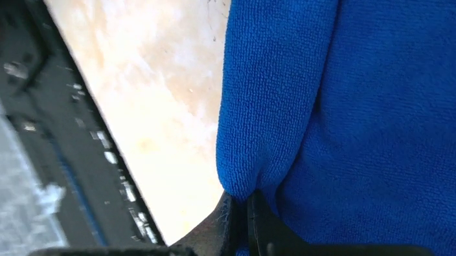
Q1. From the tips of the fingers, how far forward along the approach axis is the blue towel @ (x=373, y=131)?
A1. around 0.3 inches

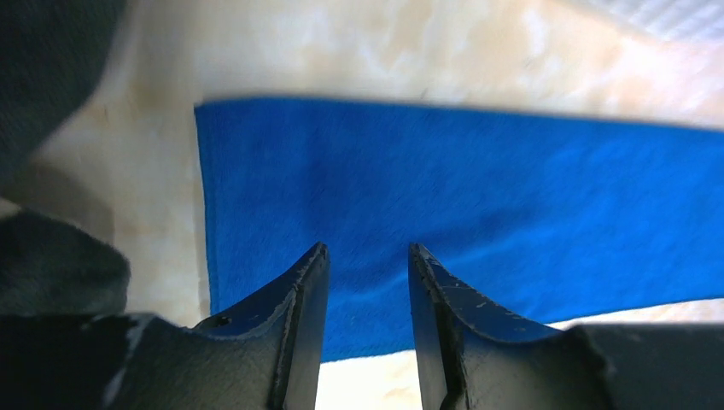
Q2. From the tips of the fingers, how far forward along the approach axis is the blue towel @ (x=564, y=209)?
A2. around 2.7 inches

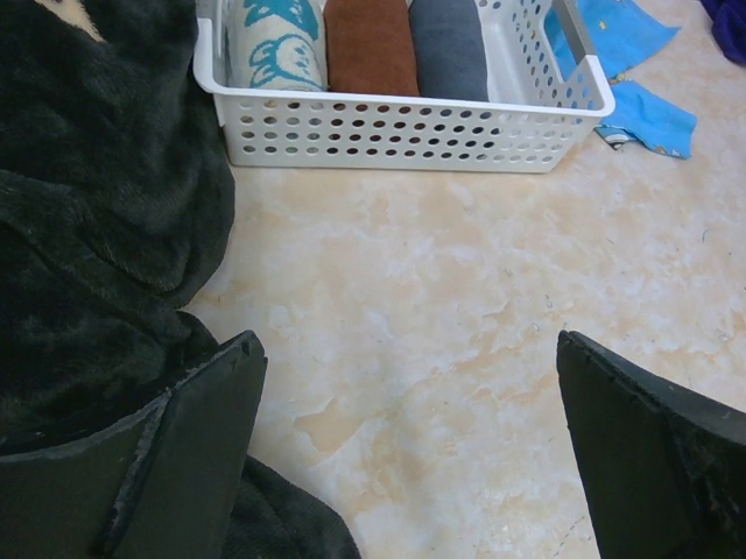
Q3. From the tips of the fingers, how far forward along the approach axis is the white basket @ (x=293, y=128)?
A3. around 8.5 inches

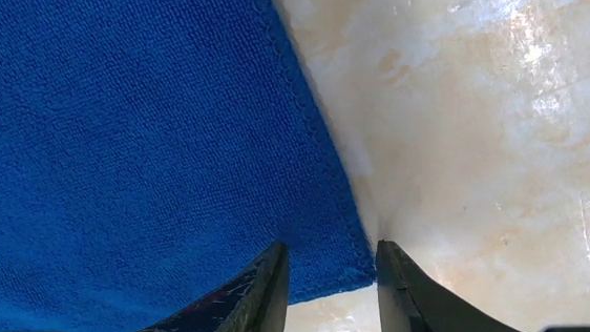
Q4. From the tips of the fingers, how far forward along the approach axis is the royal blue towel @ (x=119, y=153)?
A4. around 0.6 inches

